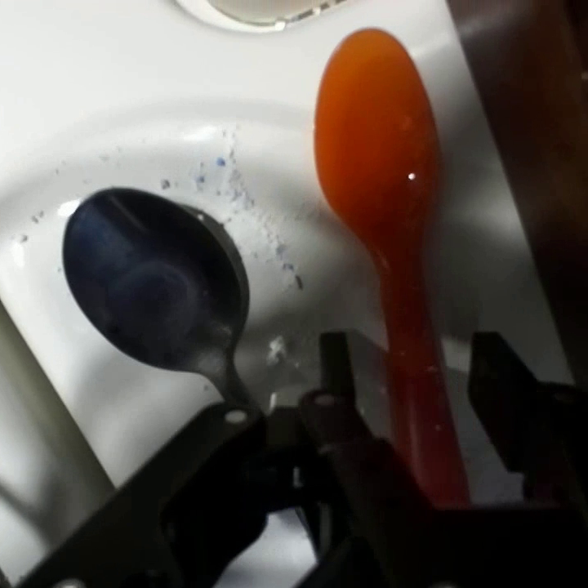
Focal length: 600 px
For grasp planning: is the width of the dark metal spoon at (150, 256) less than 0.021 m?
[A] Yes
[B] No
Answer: [B] No
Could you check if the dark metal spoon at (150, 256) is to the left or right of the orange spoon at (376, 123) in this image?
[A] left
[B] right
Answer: [A] left
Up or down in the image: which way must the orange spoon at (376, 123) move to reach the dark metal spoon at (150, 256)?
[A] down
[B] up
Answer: [A] down
